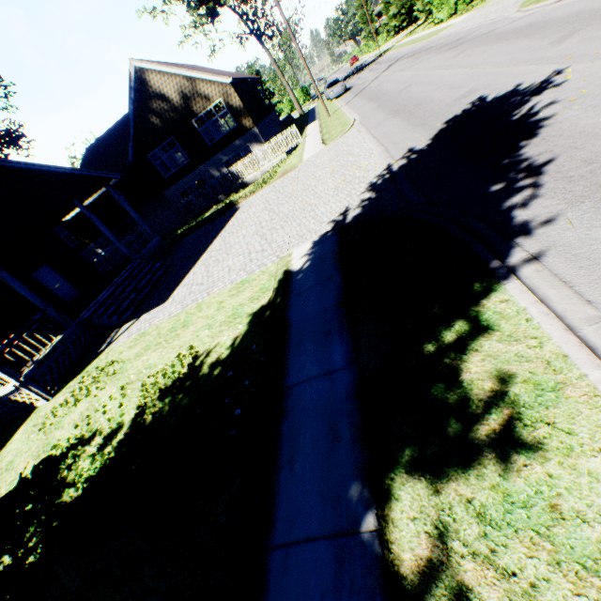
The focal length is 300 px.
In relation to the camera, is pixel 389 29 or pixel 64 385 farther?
pixel 389 29

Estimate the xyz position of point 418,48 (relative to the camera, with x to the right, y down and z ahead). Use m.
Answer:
(10.39, -22.22, 26.48)

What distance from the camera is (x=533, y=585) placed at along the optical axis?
1.83 m

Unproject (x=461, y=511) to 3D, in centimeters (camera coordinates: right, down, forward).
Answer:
(121, 159, 226)

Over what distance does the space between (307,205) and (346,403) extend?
7.97 m

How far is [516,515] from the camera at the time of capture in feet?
6.86

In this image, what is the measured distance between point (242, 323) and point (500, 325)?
474 cm

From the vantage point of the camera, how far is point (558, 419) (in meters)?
2.36

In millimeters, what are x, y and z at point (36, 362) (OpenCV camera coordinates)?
(-8391, 1982, 9539)

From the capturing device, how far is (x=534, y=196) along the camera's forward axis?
4531 mm

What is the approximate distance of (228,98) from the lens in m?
22.5

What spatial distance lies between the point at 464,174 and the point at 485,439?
5.45 metres

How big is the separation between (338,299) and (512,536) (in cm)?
356

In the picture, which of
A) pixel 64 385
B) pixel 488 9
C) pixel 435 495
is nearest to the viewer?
pixel 435 495

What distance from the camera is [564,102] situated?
19.8 feet

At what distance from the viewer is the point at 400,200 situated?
22.1ft

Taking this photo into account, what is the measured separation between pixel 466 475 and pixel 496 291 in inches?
83.2

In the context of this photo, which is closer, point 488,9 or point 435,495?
point 435,495

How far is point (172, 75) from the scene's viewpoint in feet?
71.6

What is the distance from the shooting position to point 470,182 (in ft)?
18.8

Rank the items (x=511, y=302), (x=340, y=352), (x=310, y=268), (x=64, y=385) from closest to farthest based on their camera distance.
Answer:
(x=511, y=302) < (x=340, y=352) < (x=310, y=268) < (x=64, y=385)

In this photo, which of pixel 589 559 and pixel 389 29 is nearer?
pixel 589 559

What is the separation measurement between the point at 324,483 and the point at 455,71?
1651cm
